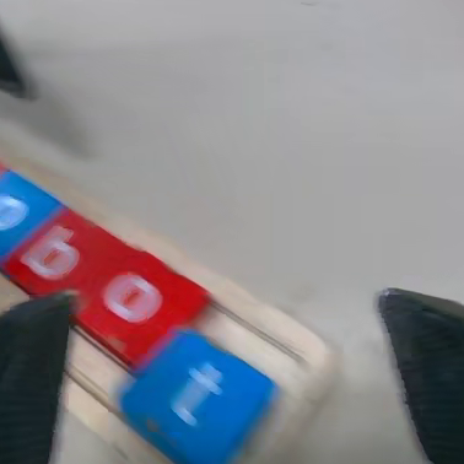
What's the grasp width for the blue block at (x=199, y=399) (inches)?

About 1.2 inches.

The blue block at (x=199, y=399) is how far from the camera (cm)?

About 12.3 centimetres.

